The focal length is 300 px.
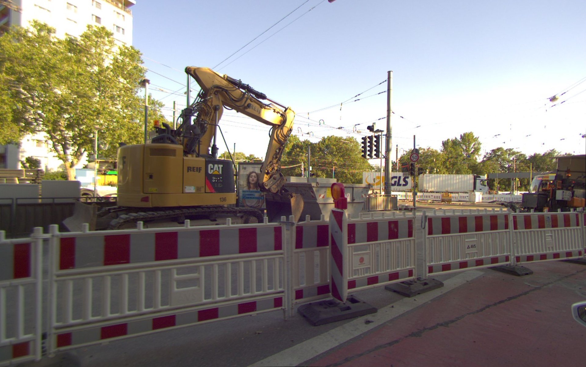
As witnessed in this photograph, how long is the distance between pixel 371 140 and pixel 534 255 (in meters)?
14.0

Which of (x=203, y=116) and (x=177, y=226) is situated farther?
(x=203, y=116)

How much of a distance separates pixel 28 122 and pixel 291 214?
33.6 meters

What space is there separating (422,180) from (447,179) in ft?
12.4

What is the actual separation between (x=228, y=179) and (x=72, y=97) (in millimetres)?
29089

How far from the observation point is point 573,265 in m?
5.85

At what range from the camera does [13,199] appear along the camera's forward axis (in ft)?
24.5

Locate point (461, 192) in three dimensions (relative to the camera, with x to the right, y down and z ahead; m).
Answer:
(22.08, 0.82, 40.00)

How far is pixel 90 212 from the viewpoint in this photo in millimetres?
5770

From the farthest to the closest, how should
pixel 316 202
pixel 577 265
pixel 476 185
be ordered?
pixel 476 185 > pixel 316 202 > pixel 577 265

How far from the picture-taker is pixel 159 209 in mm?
6603

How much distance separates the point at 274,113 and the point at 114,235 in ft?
19.0

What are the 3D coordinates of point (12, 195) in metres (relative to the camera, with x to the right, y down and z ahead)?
(-6.98, 0.23, 7.43)

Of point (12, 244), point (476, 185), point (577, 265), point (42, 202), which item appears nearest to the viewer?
point (577, 265)

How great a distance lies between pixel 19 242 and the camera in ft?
21.9

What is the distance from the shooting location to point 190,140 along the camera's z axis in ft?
25.5

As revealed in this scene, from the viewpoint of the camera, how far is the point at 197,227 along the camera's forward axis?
726 centimetres

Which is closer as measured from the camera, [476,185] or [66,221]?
[66,221]

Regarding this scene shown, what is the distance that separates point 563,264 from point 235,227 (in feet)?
23.6

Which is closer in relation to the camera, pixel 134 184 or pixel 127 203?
pixel 134 184

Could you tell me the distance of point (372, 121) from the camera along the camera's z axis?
19281 mm

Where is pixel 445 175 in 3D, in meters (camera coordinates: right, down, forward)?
(23.12, -1.49, 46.33)

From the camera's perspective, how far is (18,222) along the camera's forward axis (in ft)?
24.0
